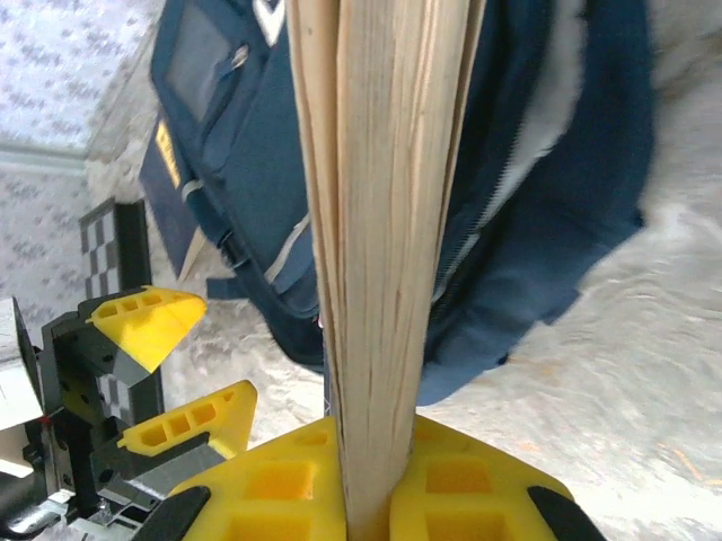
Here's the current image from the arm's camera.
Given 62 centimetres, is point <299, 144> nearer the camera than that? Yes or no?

yes

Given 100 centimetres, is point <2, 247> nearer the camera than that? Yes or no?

yes

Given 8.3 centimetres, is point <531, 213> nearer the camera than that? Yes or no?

no

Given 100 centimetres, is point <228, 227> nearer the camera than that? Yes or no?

yes

